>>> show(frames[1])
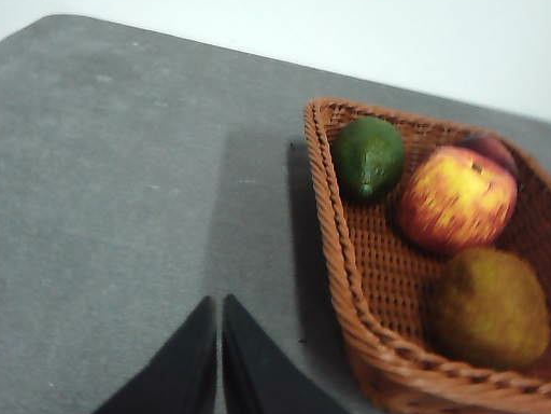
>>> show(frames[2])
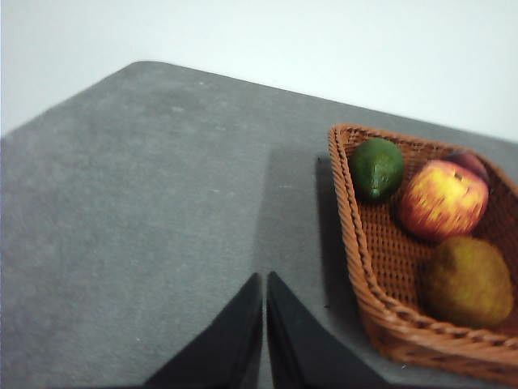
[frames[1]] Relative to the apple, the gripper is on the left.
